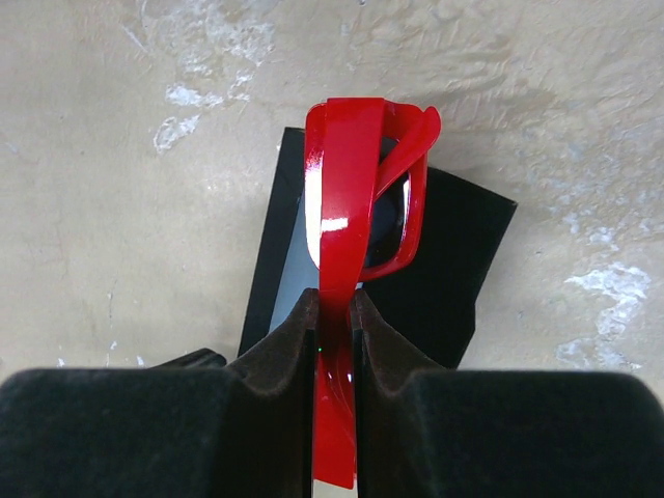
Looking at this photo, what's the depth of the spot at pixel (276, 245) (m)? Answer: 0.18
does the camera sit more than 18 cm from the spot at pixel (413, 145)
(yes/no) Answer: no
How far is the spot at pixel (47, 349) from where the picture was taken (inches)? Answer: 12
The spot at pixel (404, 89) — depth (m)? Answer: 0.19
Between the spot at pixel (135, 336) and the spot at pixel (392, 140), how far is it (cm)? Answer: 22
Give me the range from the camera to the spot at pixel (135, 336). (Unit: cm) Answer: 27
